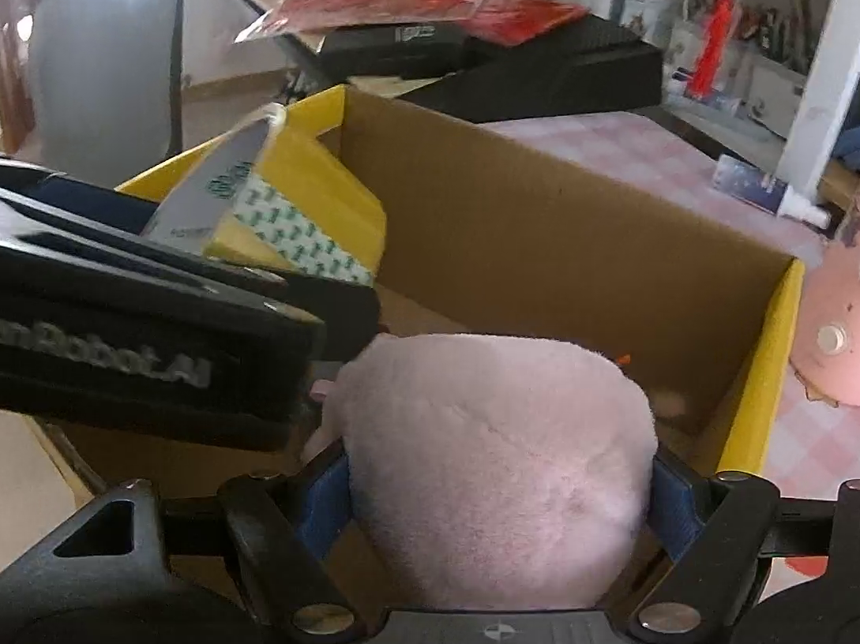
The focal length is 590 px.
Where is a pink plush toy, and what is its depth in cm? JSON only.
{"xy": [501, 461], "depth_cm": 10.7}
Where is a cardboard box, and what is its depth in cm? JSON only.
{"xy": [505, 237], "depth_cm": 27.9}
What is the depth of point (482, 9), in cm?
67.8
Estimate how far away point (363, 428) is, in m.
0.12
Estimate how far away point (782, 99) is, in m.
0.63
